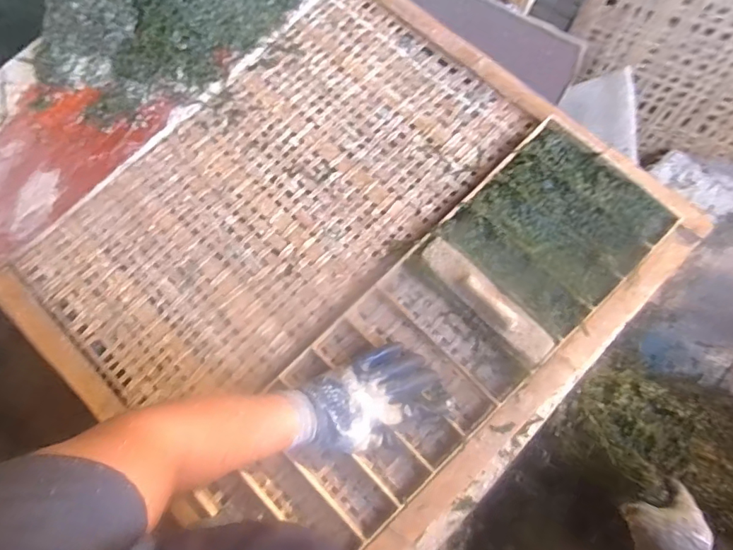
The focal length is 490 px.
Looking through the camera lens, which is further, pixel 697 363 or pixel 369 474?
pixel 697 363

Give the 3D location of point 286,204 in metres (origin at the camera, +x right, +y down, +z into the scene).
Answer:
(-0.124, -0.107, 0.755)

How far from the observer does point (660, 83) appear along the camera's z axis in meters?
0.973

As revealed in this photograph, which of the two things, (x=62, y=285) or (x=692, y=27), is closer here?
(x=62, y=285)

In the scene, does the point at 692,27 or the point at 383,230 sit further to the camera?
the point at 692,27

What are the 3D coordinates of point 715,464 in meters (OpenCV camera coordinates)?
(0.506, 0.277, 0.720)

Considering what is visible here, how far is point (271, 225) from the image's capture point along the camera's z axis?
2.444 feet

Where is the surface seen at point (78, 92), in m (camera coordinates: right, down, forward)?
(-0.481, -0.302, 0.811)

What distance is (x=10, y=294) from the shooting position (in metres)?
0.725

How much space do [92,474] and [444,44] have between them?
799 millimetres

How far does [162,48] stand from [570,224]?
676 mm

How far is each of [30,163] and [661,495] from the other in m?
1.010

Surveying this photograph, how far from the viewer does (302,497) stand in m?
0.628

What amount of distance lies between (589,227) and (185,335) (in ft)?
1.944

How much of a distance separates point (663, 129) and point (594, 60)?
0.626ft

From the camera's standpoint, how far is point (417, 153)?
77.2 cm

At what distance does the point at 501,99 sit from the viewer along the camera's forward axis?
2.634 ft

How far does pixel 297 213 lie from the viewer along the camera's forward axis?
74.8 cm

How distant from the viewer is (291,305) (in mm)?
698

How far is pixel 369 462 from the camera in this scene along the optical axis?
636 mm

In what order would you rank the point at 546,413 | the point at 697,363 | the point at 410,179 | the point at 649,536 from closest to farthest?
the point at 649,536 < the point at 546,413 < the point at 410,179 < the point at 697,363

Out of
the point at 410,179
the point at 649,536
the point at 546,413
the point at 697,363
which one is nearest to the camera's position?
the point at 649,536

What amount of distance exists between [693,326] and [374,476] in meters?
0.684
